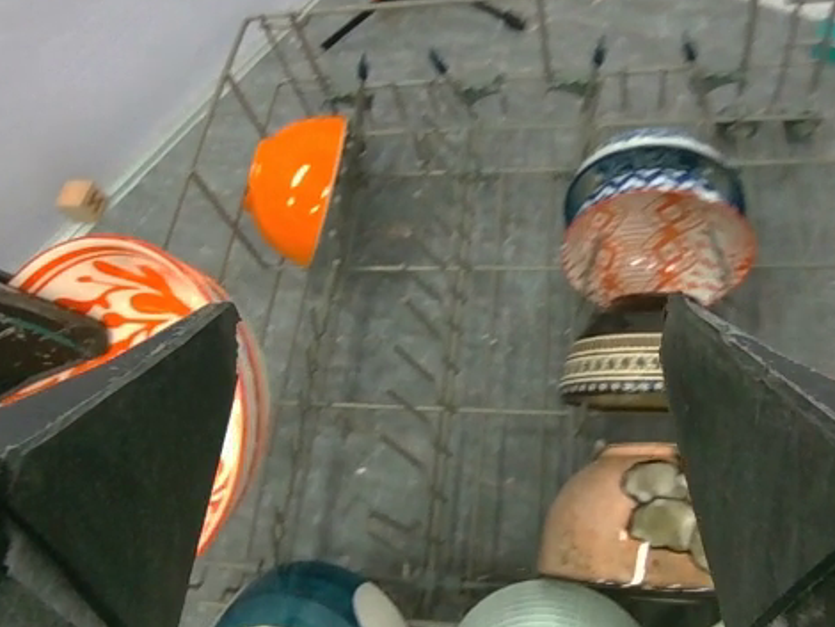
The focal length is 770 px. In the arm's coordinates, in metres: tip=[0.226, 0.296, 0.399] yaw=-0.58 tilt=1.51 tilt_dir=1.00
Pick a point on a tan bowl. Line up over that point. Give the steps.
Tan bowl: pixel (619, 540)
Going straight down, the gripper lands at: (570, 582)
Gap right in the picture ≈ 0.025 m
Gap up in the picture ≈ 0.014 m
Picture right, in the arm's axes = (cos(yaw), sin(yaw)) = (cos(-0.58), sin(-0.58)) = (0.836, -0.548)
Picture up, in the arm's axes = (-sin(yaw), cos(yaw)) = (0.548, 0.836)
Move = gap right * picture right + gap up * picture up = 0.025 * (0.836, -0.548) + 0.014 * (0.548, 0.836) = (0.029, -0.002) m
Goal = tip + move = (0.226, 0.296) + (0.029, -0.002) = (0.255, 0.294) m
Distance to move = sqrt(0.029^2 + (-0.002)^2) = 0.029 m
Lined up before the move (within 0.02 m)? 0.029 >= 0.02, so no
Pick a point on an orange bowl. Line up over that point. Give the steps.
Orange bowl: pixel (295, 162)
Going straight down, the gripper lands at: (570, 582)
Gap right in the picture ≈ -0.167 m
Gap up in the picture ≈ 0.278 m
Picture right, in the arm's axes = (cos(yaw), sin(yaw)) = (cos(-0.58), sin(-0.58)) = (0.836, -0.548)
Picture up, in the arm's axes = (-sin(yaw), cos(yaw)) = (0.548, 0.836)
Move = gap right * picture right + gap up * picture up = -0.167 * (0.836, -0.548) + 0.278 * (0.548, 0.836) = (0.013, 0.324) m
Goal = tip + move = (0.226, 0.296) + (0.013, 0.324) = (0.239, 0.620) m
Distance to move = sqrt(0.013^2 + 0.324^2) = 0.324 m
Lined up before the move (within 0.02 m)? 0.324 >= 0.02, so no
